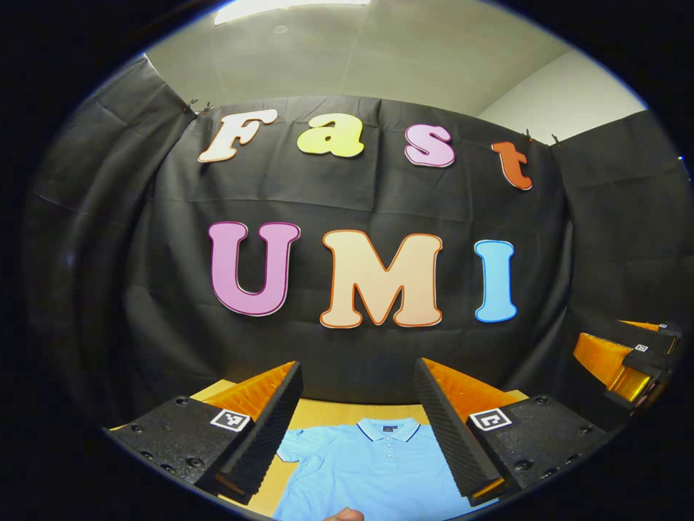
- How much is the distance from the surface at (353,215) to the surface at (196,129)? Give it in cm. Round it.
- about 101 centimetres
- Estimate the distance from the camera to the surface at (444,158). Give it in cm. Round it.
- about 70 centimetres
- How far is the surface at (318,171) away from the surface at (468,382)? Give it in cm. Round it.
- about 75 centimetres
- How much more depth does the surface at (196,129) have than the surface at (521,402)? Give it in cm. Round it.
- about 74 centimetres
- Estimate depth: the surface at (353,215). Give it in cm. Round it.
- about 67 centimetres
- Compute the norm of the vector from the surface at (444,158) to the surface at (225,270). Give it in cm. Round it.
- about 85 centimetres
